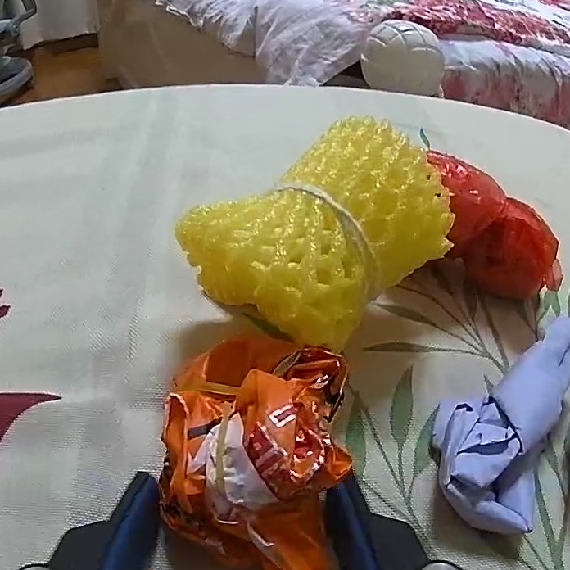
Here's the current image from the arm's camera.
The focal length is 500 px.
### How long is the orange wrapper located at [255, 456] in reality?
A: 56 mm
B: 91 mm
A: 56 mm

### Can the hand, opened 20 mm, get around the orange wrapper located at [255, 456]?
A: No
B: Yes
A: No

### Figure out whether the lilac glove or the orange wrapper located at [255, 456] is nearer the camera.
A: the lilac glove
B: the orange wrapper
B: the orange wrapper

